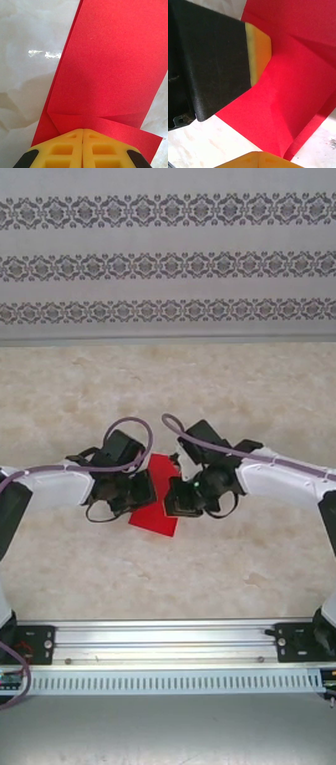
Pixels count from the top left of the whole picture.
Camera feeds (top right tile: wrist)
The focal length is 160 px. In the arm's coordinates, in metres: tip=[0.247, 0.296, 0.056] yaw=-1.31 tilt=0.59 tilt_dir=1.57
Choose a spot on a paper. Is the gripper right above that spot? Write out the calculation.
Paper: pixel (298, 93)
Going straight down, the gripper lands at: (289, 127)
Gap right in the image ≈ 0.006 m
Gap up in the image ≈ 0.030 m
Image right, in the arm's axes = (cos(yaw), sin(yaw)) = (cos(-1.31), sin(-1.31)) = (0.258, -0.966)
Image up, in the arm's axes = (-sin(yaw), cos(yaw)) = (0.966, 0.258)
Move = gap right * image right + gap up * image up = 0.006 * (0.258, -0.966) + 0.030 * (0.966, 0.258) = (0.031, 0.002) m
New position = tip + move = (0.247, 0.296) + (0.031, 0.002) = (0.278, 0.298) m
Distance to move = sqrt(0.031^2 + 0.002^2) = 0.031 m
Lined up (within 0.02 m)? 0.031 >= 0.02, so no
